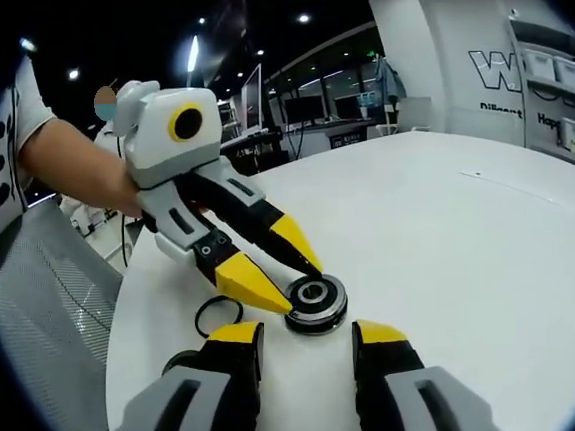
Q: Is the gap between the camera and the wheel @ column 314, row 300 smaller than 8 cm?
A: No.
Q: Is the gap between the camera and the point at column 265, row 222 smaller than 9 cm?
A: No.
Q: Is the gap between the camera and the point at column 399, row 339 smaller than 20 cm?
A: Yes.
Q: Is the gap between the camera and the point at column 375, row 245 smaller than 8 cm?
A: No.
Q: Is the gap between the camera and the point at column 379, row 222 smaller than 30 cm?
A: Yes.
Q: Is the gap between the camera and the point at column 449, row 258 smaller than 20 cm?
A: Yes.
